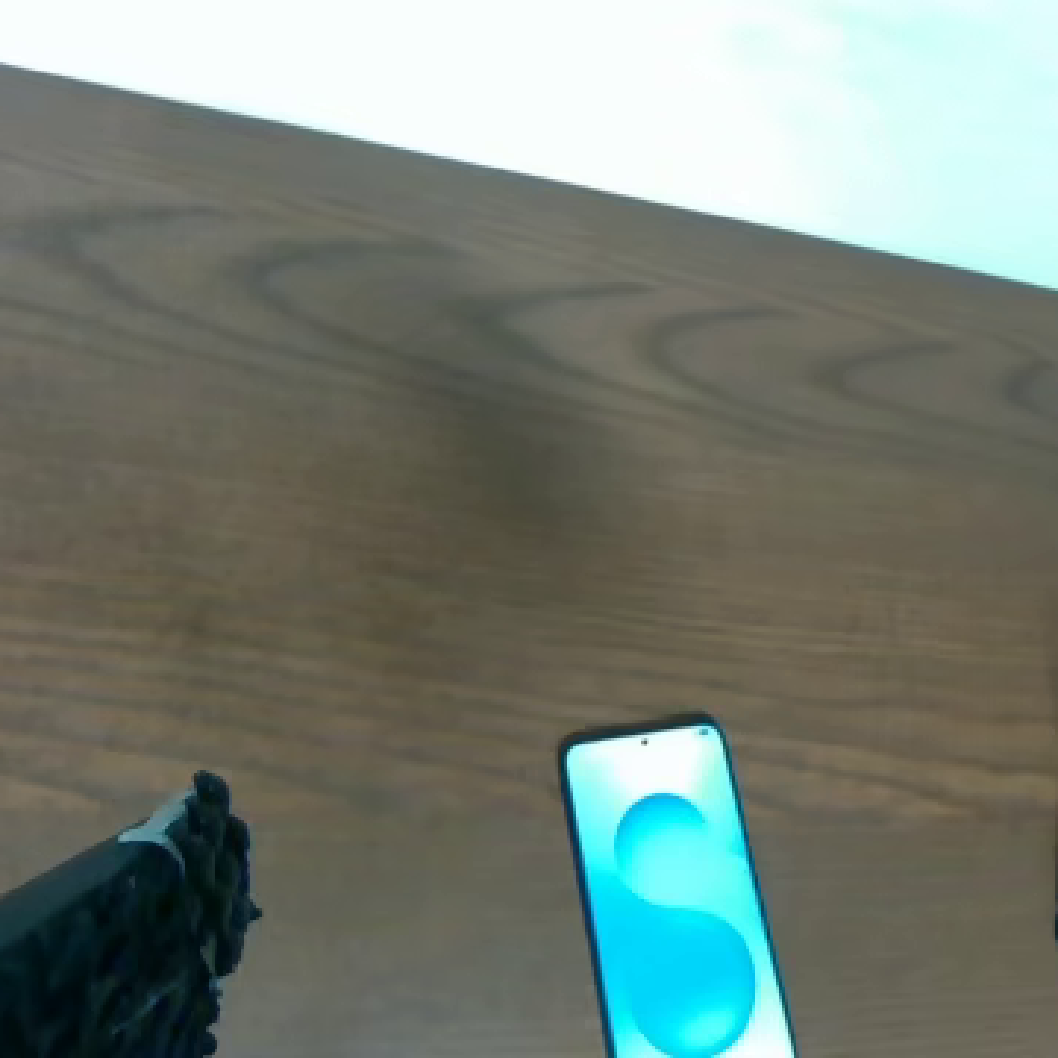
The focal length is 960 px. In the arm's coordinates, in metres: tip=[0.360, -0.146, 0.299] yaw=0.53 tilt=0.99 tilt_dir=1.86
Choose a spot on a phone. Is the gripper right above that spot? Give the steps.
Phone: pixel (692, 994)
Where the gripper would land: (378, 991)
Offset right in the picture: about 0.120 m
Offset up in the picture: about 0.001 m
Picture right, in the arm's axes = (cos(yaw), sin(yaw)) = (cos(0.53), sin(0.53)) = (0.863, 0.506)
Picture up, in the arm's axes = (-sin(yaw), cos(yaw)) = (-0.506, 0.863)
Move = offset right * picture right + offset up * picture up = 0.120 * (0.863, 0.506) + 0.001 * (-0.506, 0.863) = (0.103, 0.062) m
Goal = tip + move = (0.360, -0.146) + (0.103, 0.062) = (0.463, -0.084) m
Length of the move = sqrt(0.103^2 + 0.062^2) = 0.120 m
Lined up (within 0.02 m)? 0.120 >= 0.02, so no
